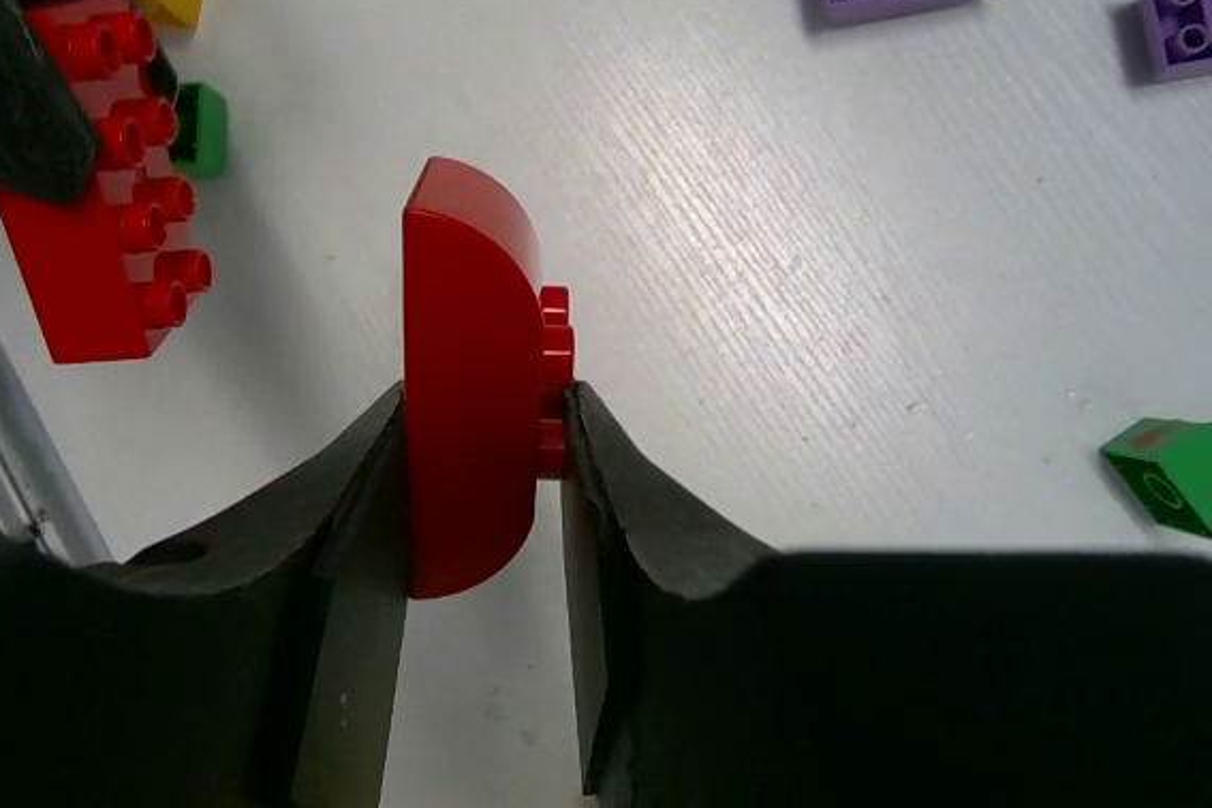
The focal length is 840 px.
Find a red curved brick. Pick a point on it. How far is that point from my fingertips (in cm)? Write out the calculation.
Where the fingertips would meet: pixel (493, 400), depth ≈ 14.9 cm
Red curved brick: pixel (469, 383), depth ≈ 11.7 cm
Ahead = object depth - fingertip depth = 11.7 - 14.9 = -3.2 cm
Right of the fingertips ≈ -0.2 cm
Down from the fingertips ≈ -0.6 cm
Straight-line distance = √(ahead² + right² + down²) = √((-3.2)² + (-0.2)² + (-0.6)²) = 3.3 cm
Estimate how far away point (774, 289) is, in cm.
30.1
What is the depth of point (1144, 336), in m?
0.286
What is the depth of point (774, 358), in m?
0.299
